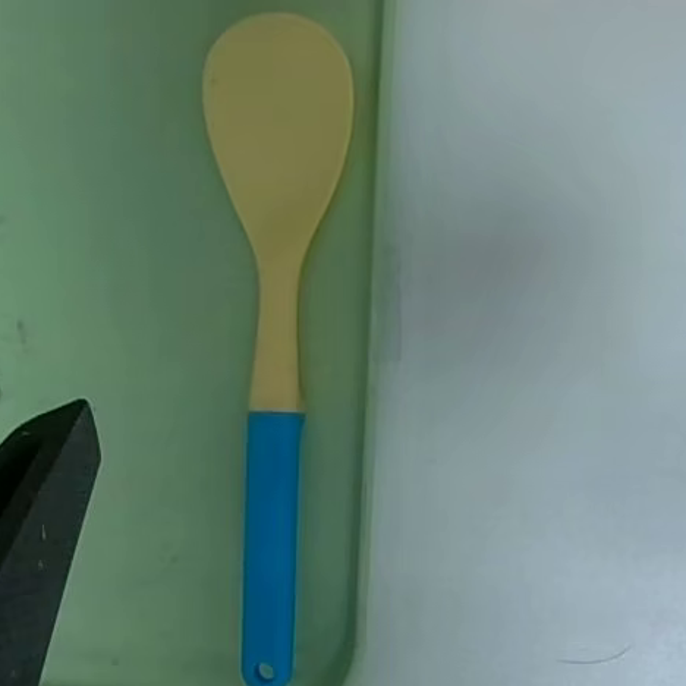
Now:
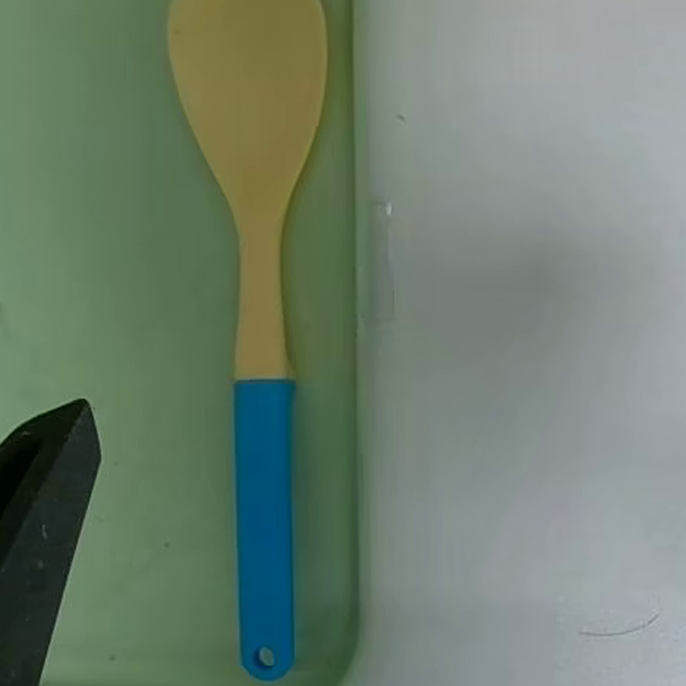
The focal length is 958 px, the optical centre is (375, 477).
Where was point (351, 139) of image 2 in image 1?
[369, 187]
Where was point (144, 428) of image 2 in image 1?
[159, 449]
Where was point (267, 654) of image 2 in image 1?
[267, 669]
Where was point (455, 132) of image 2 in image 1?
[468, 187]
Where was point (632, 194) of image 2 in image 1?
[630, 255]
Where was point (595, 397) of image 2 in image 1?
[587, 442]
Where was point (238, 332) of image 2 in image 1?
[253, 366]
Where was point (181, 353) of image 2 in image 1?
[197, 380]
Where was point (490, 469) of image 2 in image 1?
[485, 504]
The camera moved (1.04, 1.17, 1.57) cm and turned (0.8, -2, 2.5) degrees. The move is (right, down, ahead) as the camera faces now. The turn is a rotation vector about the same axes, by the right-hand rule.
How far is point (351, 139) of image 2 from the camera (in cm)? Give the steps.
Same point in image 1: (369, 187)
Lens distortion: small
Corrected for the turn = (369, 187) rotated by (-0.8, 2, -2.5) degrees = (390, 201)
Disparity in y = 201 - 139 = 62 px
Pixels from centre = 201 - 477 = -276 px
Depth = (focal length * move down - pixels from centre * move ahead) / disparity = (958 * 1.17 - (-276) * 1.57) / 62 = (1120.86 - (-433.32)) / 62 = 1554.18 / 62 = 25.1 cm
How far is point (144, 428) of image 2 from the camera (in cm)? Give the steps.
Same point in image 1: (159, 449)
Lens distortion: small
Corrected for the turn = (159, 449) rotated by (-0.8, 2, -2.5) degrees = (193, 471)
Disparity in x = 193 - 144 = 49 px
Pixels from centre = 193 - 375 = -182 px
Depth = (focal length * move right - pixels from centre * move ahead) / disparity = (958 * 1.04 - (-182) * 1.57) / 49 = (996.32 - (-285.74)) / 49 = 1282.06 / 49 = 26.2 cm
